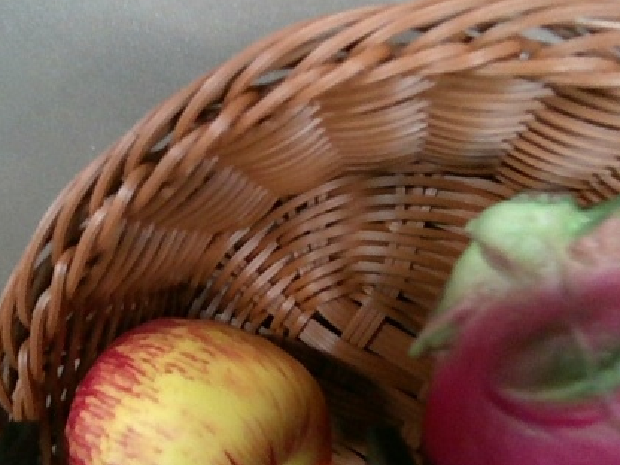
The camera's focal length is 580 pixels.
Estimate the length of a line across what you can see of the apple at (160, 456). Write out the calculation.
Physical span ≈ 6.8 cm
Opposite edges: (67, 456), (331, 456)
Apparent span = 331 - 67 = 264 px
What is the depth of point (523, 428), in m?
0.110
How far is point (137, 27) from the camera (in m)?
0.189
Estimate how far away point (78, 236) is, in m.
0.138
